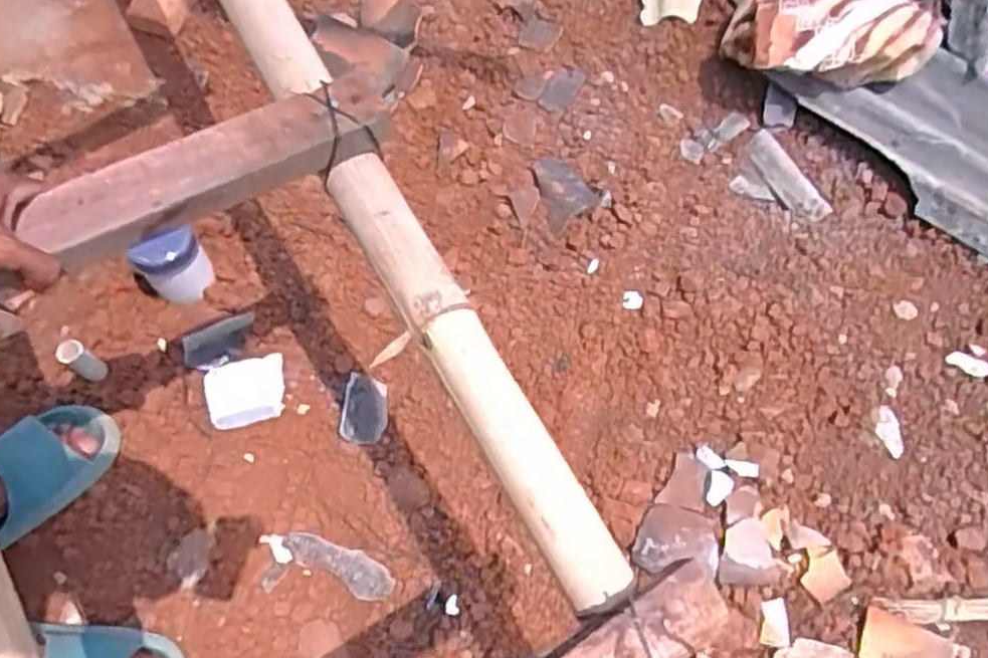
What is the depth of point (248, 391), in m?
1.04
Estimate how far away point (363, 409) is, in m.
1.06
